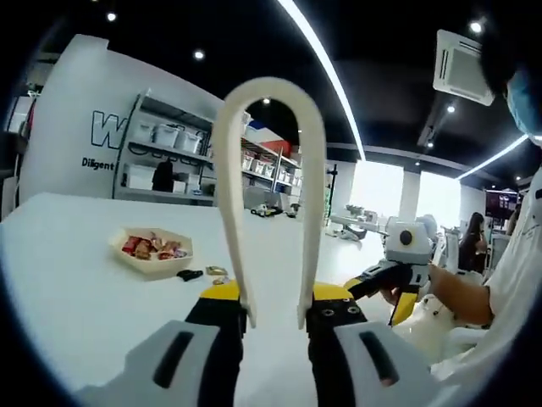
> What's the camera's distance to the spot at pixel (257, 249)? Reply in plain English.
From where the picture was taken, the spot at pixel (257, 249) is about 0.554 m away.
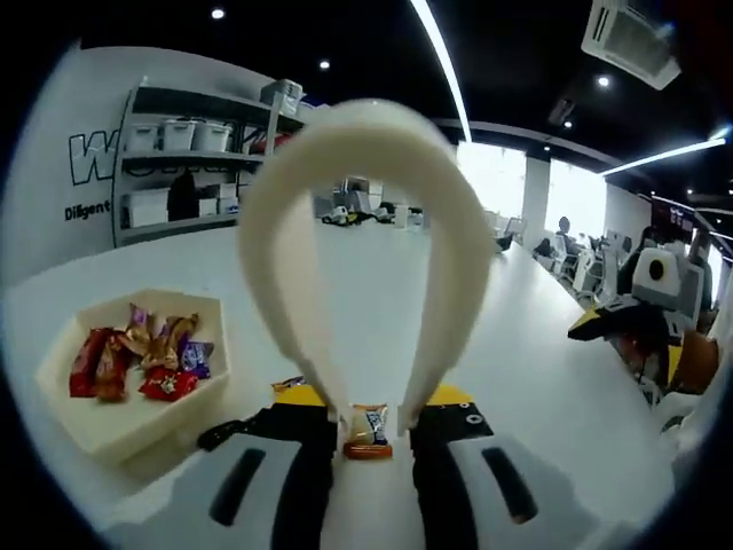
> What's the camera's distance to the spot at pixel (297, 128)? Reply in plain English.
From where the picture was taken, the spot at pixel (297, 128) is about 2.542 m away.
